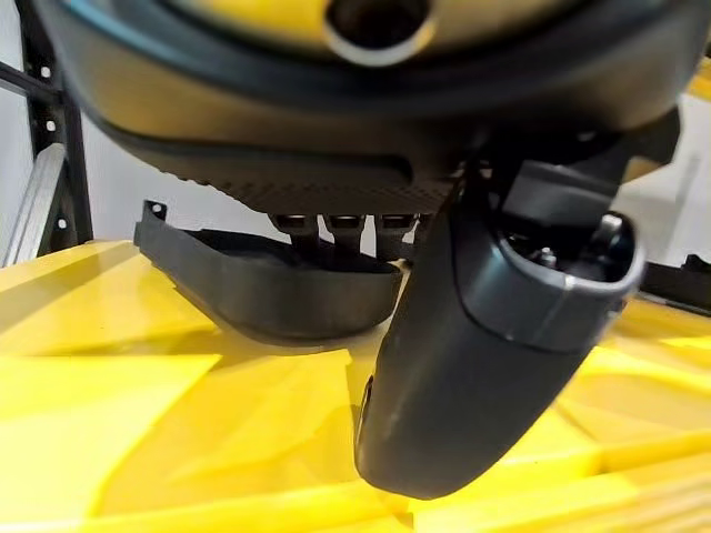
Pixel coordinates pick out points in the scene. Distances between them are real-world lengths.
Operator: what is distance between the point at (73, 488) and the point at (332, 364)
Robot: 8.5 centimetres
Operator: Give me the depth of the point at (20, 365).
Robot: 14.0 centimetres
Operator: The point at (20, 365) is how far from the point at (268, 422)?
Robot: 11.6 centimetres
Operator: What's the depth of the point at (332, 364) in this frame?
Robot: 13.8 centimetres
